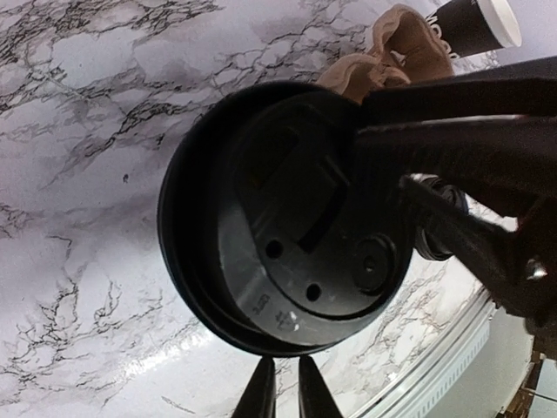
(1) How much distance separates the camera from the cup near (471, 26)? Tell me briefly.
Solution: About 22.8 cm.
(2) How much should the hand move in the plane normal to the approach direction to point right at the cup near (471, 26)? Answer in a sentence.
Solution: The alignment correction needed for the cup near (471, 26) in the end effector's frame is 20.0 cm to the right and 17.6 cm up.
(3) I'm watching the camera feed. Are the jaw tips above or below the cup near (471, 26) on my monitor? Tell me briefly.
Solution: In the photo, the jaw tips are below the cup near (471, 26).
